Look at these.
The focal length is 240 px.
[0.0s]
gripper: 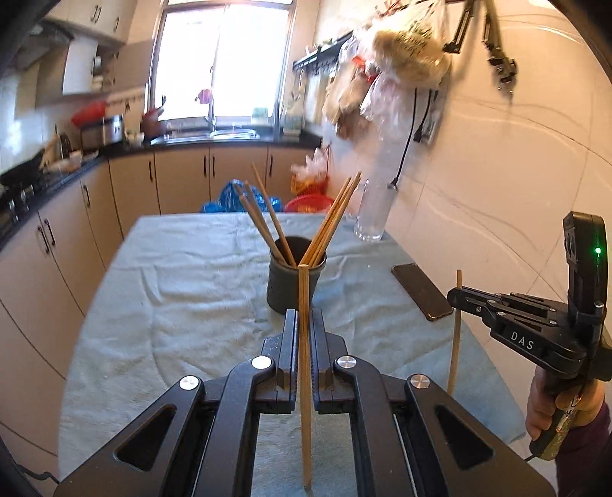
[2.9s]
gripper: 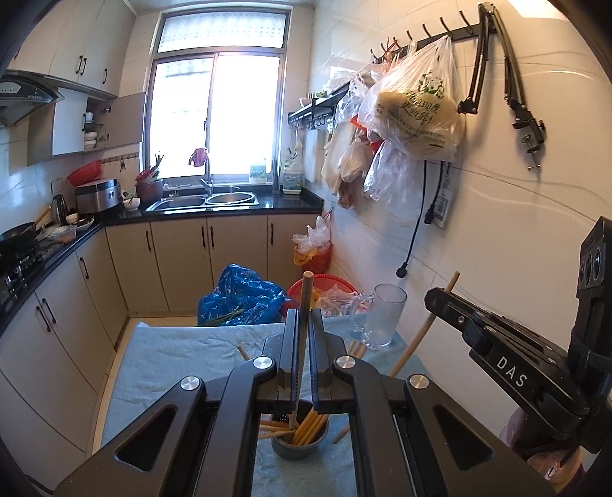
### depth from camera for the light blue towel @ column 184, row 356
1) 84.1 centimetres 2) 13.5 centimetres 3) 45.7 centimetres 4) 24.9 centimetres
3)

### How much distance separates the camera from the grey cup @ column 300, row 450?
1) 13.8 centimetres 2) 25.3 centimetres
2)

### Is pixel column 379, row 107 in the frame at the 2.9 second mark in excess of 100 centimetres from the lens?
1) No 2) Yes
1)

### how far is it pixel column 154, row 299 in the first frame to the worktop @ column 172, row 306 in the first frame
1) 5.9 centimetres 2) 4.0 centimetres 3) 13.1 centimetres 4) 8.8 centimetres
2)

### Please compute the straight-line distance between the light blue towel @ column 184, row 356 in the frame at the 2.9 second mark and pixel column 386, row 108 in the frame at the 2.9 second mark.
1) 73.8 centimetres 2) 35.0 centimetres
1)

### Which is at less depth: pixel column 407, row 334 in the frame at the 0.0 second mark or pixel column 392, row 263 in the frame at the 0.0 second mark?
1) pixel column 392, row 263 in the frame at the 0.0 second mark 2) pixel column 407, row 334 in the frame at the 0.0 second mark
2)

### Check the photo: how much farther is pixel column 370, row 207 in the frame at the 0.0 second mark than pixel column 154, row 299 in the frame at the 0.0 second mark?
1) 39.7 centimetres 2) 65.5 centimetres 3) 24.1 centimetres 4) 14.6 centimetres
3)

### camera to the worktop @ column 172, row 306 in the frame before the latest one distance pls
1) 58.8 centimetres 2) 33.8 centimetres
2)

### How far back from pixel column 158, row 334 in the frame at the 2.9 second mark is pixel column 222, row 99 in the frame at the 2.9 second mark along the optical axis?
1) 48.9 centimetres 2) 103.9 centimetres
2)

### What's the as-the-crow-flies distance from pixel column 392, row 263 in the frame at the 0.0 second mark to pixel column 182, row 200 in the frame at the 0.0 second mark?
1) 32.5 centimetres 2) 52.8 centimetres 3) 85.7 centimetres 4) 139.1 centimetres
4)

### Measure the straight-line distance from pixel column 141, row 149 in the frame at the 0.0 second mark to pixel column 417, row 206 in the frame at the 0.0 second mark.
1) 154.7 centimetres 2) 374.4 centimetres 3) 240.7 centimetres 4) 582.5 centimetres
1)

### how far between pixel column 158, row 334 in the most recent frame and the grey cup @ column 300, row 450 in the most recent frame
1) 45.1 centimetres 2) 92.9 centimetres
1)

